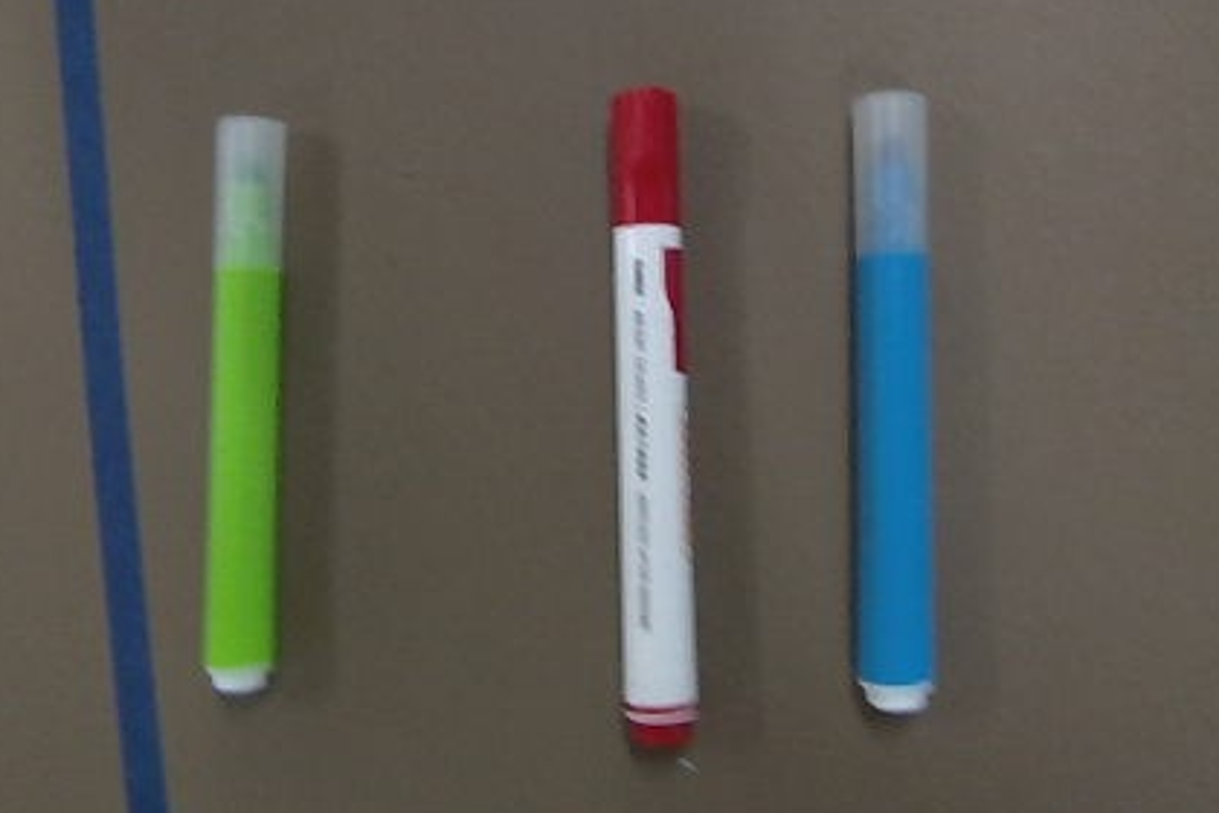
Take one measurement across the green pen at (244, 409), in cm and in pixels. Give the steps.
Physical size ≈ 13.1 cm
Edge pixels: (238, 692), (251, 118)
Apparent size = √((251 - 238)² + (692 - 118)²) = 574 px
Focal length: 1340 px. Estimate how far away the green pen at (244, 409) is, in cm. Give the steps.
Depth = focal length · physical size / apparent size = 1340 · 13.1 / 574 = 30.6 cm
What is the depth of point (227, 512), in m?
0.303
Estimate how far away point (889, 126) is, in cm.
28.9
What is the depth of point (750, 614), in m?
0.296
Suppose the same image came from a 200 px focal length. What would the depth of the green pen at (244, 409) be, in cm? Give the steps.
Depth = focal length · physical size / apparent size = 200 · 13.1 / 574 = 4.6 cm
